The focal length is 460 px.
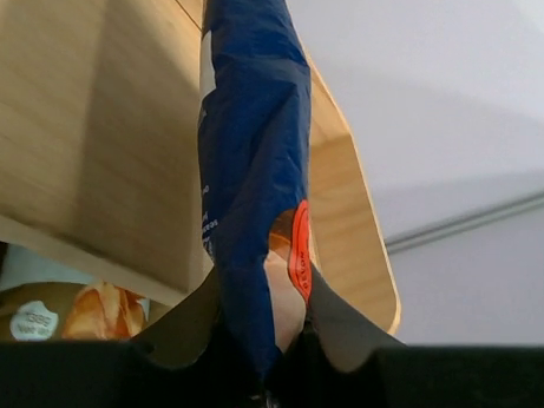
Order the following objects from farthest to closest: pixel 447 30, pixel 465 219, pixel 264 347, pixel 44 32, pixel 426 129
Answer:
1. pixel 465 219
2. pixel 426 129
3. pixel 447 30
4. pixel 44 32
5. pixel 264 347

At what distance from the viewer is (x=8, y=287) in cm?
27.6

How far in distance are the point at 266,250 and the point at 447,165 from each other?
2.619 ft

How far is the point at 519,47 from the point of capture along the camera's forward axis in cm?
59.1

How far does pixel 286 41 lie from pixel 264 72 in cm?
1.6

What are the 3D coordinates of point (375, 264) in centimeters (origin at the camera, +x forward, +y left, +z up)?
(35.4, -8.0, -4.7)

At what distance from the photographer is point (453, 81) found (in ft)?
2.069

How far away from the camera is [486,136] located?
75.6cm

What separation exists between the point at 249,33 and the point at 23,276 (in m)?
0.230

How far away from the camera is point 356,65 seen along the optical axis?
1.903 ft

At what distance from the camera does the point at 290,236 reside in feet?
0.323

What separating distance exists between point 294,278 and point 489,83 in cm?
65.4

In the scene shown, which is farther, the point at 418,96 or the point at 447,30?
the point at 418,96

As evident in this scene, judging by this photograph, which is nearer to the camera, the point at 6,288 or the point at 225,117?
the point at 225,117

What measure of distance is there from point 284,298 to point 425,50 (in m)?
0.560

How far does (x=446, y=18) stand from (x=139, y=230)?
0.496 metres

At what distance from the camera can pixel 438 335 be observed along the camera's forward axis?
93.9cm

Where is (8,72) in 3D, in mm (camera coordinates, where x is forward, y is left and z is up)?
(142, 82, 41)

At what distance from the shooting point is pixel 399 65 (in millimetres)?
590

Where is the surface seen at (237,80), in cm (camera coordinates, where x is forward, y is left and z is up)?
(11.7, 0.9, 3.2)

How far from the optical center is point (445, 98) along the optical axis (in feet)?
2.169

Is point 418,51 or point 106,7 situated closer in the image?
point 106,7

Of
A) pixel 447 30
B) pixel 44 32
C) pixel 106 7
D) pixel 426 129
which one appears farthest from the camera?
pixel 426 129
